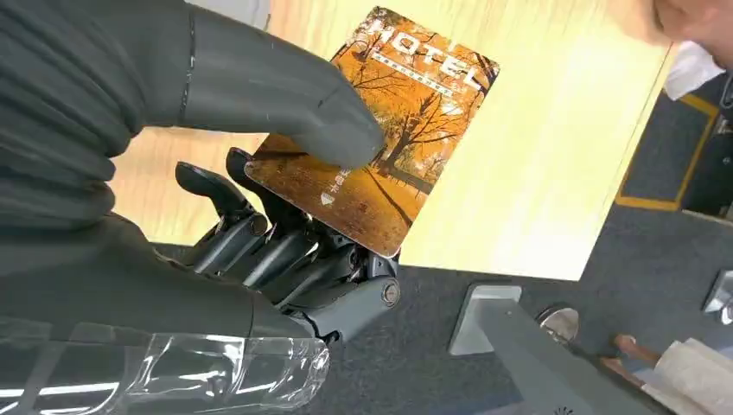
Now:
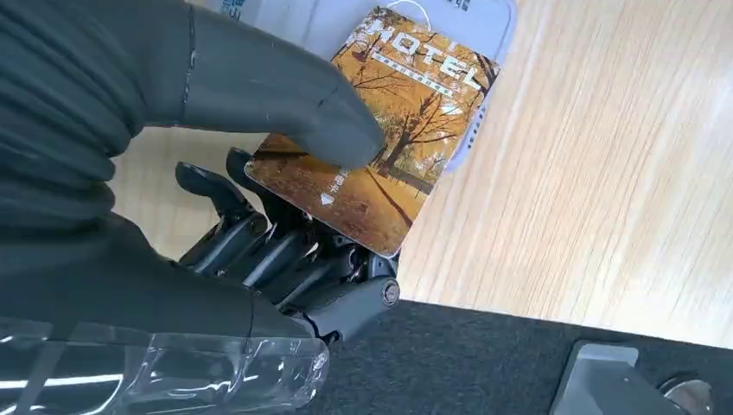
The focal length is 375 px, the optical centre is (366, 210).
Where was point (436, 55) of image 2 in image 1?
moved
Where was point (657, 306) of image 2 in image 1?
[452, 244]
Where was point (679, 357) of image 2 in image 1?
[555, 291]
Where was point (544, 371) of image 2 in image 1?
[443, 312]
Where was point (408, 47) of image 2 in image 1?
moved
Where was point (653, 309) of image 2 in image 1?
[449, 247]
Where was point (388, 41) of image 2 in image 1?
moved
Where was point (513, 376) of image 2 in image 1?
[416, 319]
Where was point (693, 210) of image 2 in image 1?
[475, 166]
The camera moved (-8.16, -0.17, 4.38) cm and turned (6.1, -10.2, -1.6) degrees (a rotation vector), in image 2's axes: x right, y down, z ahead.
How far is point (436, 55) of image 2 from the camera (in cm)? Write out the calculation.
Same point in image 1: it moved, so can't triangulate
Depth by eye ≈ 15.6 cm
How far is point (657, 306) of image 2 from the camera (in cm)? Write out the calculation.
Same point in image 1: (452, 244)
Lens distortion: small
Corrected for the turn = (452, 244) rotated by (-6.1, 10.2, 1.6) degrees = (527, 292)
Disparity in x = 527 − 657 = -130 px
Pixels from centre = 527 − 366 = 161 px
Depth = (focal length × move right − pixels from centre × move ahead) ÷ disparity = (375 × (-8.16) − 161 × 4.38) ÷ (-130) = (-3060 − 705.18) ÷ (-130) = -3765.18 ÷ (-130) = 29.0 cm
